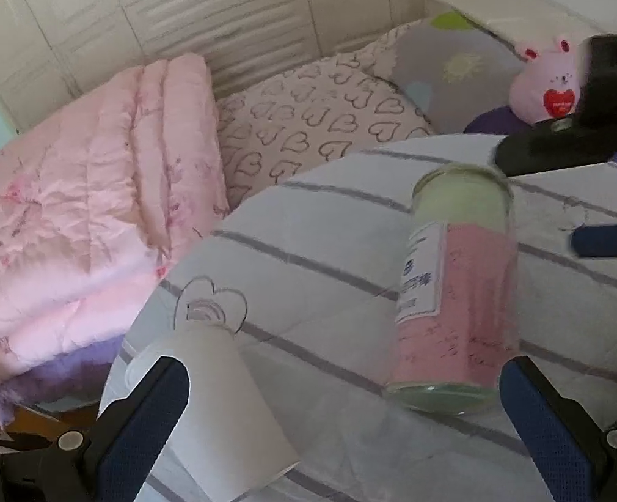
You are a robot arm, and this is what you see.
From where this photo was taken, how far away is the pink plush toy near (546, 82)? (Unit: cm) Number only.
41.2
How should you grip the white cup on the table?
Grip it gently around its sides so it doesn't get crushed.
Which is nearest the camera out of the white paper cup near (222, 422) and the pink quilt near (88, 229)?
white paper cup
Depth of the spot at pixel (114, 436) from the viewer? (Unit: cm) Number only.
6.9
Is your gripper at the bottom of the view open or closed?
It is open.
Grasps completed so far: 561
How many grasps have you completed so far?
I have completed 561 grasps so far.
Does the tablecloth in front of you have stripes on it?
Yes, the tablecloth has grey stripes.
